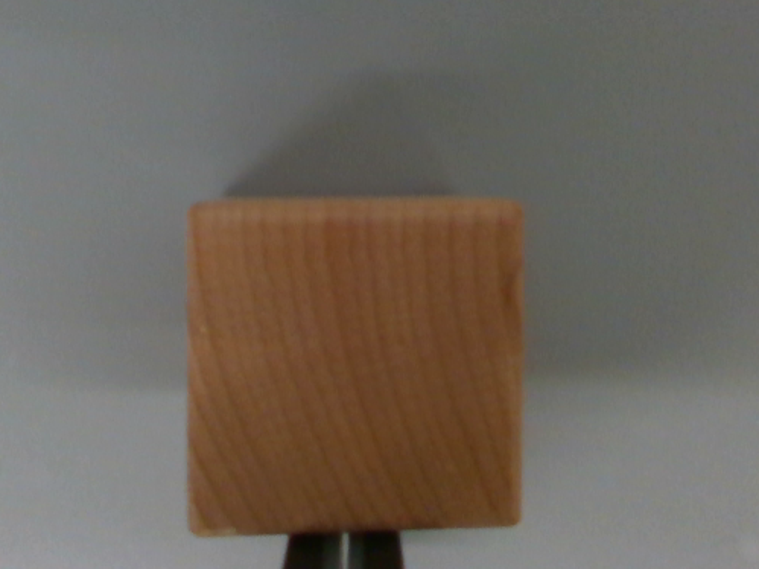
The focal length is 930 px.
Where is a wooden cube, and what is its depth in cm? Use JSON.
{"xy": [358, 321], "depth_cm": 11.9}
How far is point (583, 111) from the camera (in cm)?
16.4
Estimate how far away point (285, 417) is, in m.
0.120
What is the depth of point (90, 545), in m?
0.162
